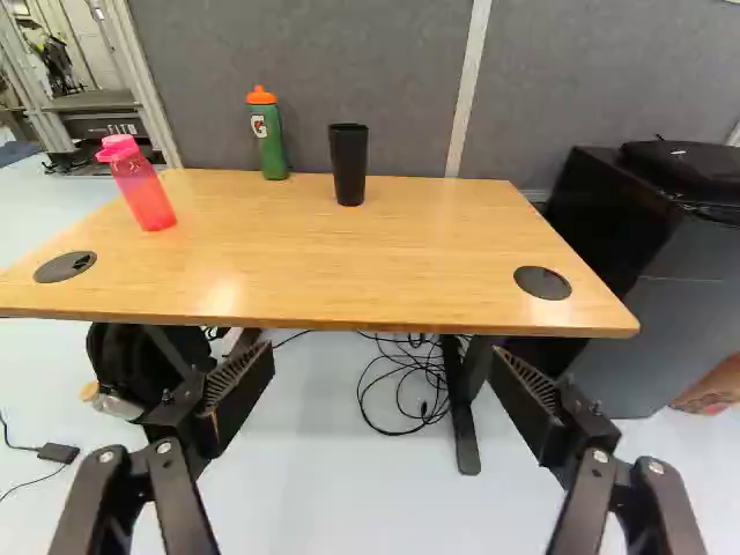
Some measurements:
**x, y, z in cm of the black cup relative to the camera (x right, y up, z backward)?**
(-7.1, 27.8, -60.7)

